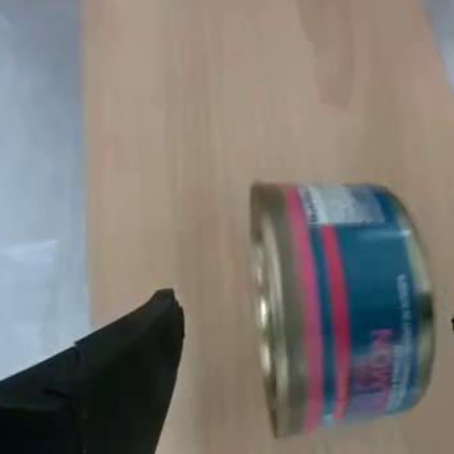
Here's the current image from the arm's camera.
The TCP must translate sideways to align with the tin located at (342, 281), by 0.7 centimeters right.
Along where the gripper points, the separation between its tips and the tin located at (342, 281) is 0.8 centimeters.
